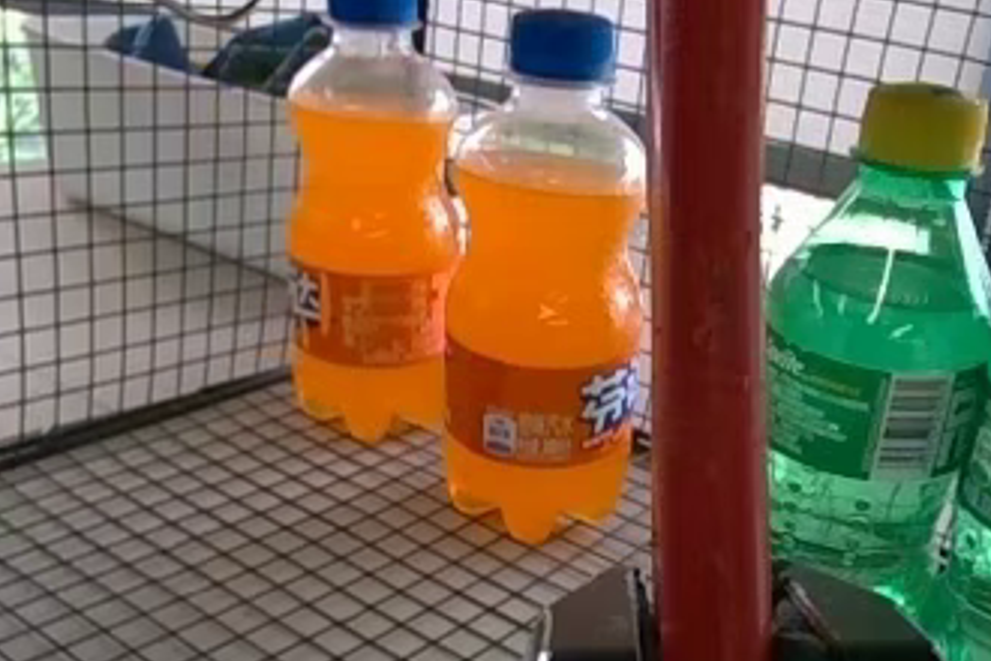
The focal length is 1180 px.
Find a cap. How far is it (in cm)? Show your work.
Position in the image: (923, 127)
Opposite edges: (862, 117), (983, 137)
Size in the image = sqrt((983 - 862)**2 + (137 - 117)**2) = 123 px
True size ~ 2.9 cm
Depth = focal length * true size / size in the image = 1180 * 2.9 / 123 = 27.8 cm
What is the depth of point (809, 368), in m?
0.302
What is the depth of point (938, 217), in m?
0.293
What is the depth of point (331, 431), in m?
0.447
